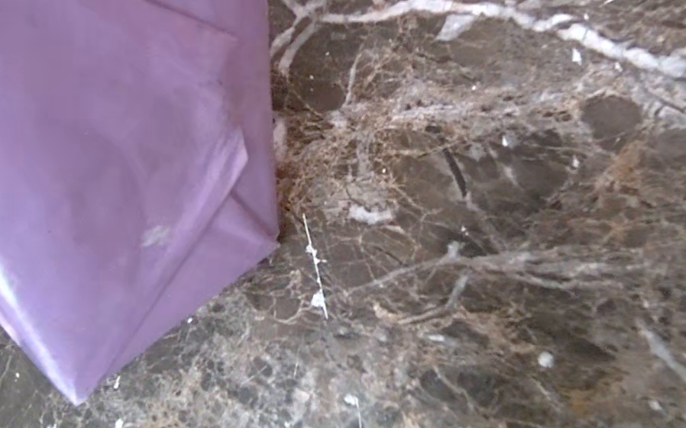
(1) Less than 20 cm from the camera: is that where the surface at (155, 5) is? Return a boolean.
Solution: true
(2) Less than 30 cm from the camera: is that where the surface at (642, 352) is? Return a boolean.
Solution: true
(3) Less than 7 cm from the camera: is that where the surface at (483, 301) is? Return a boolean.
Solution: false
